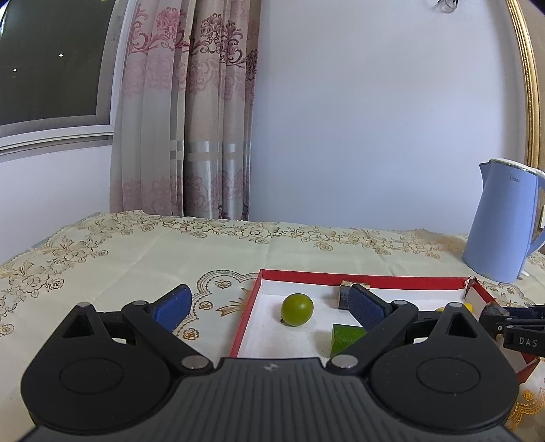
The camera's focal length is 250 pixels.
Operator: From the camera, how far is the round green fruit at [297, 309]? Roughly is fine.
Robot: 25 cm.
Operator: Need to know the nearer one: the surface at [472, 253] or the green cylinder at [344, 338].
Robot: The green cylinder at [344, 338].
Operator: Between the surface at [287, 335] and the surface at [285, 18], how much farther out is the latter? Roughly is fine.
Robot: 73 cm.
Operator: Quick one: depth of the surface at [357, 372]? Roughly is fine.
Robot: 5 cm.
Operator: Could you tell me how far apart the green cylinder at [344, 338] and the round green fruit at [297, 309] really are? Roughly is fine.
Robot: 6 cm.
